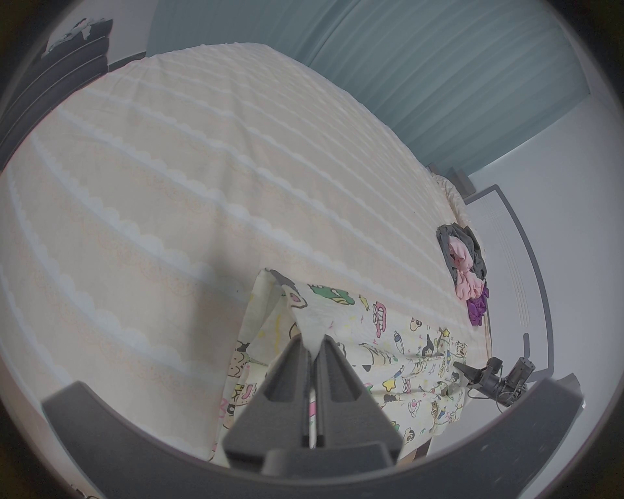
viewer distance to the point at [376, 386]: 7 in
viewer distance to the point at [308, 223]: 9 in
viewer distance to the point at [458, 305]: 18 in
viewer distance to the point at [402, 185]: 20 in
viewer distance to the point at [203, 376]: 4 in
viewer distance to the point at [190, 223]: 6 in
